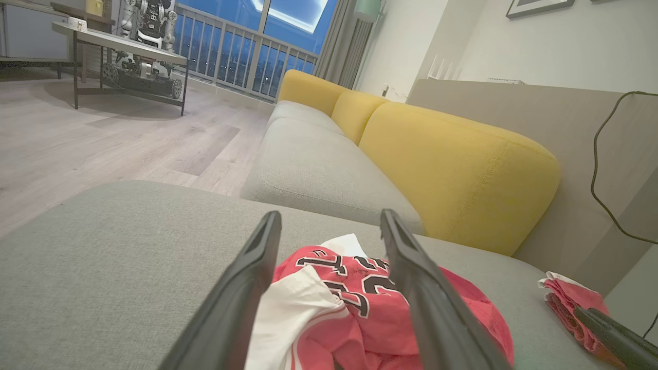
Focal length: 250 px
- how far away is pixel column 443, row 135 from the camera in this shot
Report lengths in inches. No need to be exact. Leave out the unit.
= 36
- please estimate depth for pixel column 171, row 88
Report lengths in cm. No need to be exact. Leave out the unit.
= 246
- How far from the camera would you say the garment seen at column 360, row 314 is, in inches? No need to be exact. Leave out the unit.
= 9
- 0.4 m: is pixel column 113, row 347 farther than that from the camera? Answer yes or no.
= no
